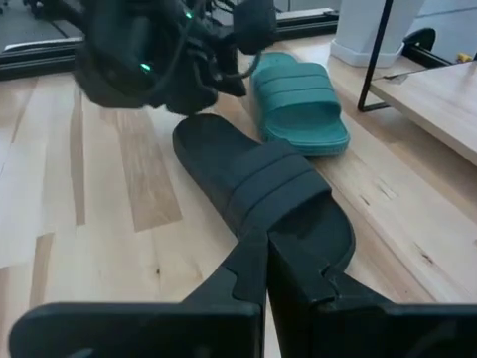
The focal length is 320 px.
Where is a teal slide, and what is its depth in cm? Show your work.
Location: (298, 108)
Edges: (255, 108), (337, 100)
Size in the image = √((337 − 255)² + (108 − 100)²) = 82 px
Actual size ≈ 9.8 cm
Depth = focal length × actual size ÷ size in the image = 320 × 9.8 ÷ 82 = 38.2 cm
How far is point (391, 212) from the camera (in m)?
0.322
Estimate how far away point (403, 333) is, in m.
0.036
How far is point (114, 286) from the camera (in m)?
0.259
